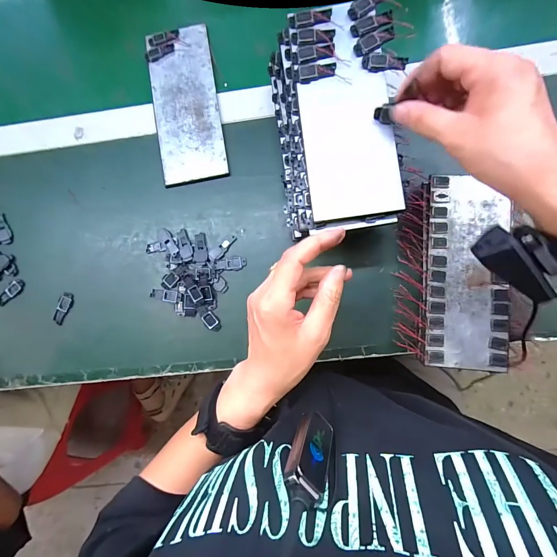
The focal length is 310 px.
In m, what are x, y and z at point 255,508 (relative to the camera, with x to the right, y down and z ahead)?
(-0.014, 0.145, 0.196)

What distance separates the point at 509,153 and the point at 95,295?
430mm

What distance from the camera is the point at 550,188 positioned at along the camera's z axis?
7.84 inches

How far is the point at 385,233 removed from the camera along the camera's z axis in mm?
358

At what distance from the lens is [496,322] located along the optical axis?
1.039ft

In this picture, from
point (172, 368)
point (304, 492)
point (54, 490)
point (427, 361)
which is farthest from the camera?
point (54, 490)

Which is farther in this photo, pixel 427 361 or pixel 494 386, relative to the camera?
pixel 494 386

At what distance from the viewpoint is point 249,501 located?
200mm

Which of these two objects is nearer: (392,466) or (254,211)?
(392,466)

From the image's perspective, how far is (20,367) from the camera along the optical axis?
0.384 m

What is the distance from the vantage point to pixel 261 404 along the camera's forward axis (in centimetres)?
26.3

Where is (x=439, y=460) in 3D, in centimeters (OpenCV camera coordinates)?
(10.7, 12.1, 20.7)

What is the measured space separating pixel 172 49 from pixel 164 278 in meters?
0.290

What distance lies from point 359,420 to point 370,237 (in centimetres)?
19.8

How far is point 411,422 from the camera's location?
24.6cm

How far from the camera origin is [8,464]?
1.841ft

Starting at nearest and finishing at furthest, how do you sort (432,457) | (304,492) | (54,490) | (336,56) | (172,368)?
(304,492) < (432,457) < (336,56) < (172,368) < (54,490)

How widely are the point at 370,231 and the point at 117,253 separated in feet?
1.000

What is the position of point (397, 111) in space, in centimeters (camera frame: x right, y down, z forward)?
(9.8, -13.7, 25.5)

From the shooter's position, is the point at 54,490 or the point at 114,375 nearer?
the point at 114,375

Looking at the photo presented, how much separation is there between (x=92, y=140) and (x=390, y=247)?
39.9cm

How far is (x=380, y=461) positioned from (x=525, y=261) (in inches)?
7.25

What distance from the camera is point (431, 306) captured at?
0.323m
